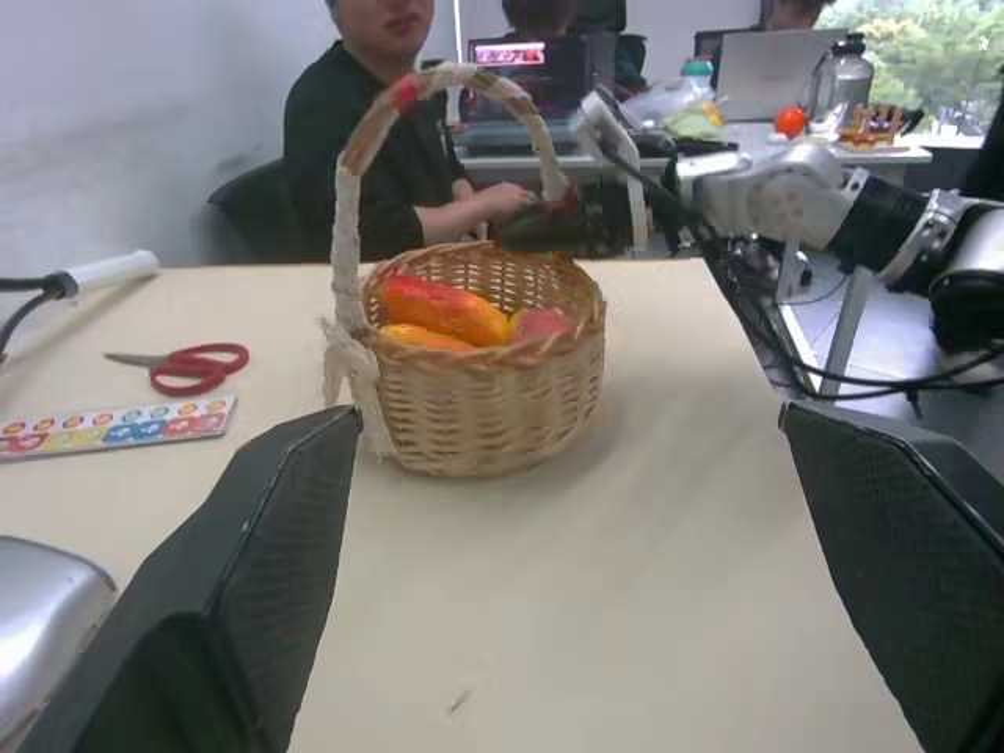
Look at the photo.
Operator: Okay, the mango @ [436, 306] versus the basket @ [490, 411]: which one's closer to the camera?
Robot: the basket
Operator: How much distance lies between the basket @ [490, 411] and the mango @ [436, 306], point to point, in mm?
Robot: about 112mm
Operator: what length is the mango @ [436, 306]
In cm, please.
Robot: about 10.2cm
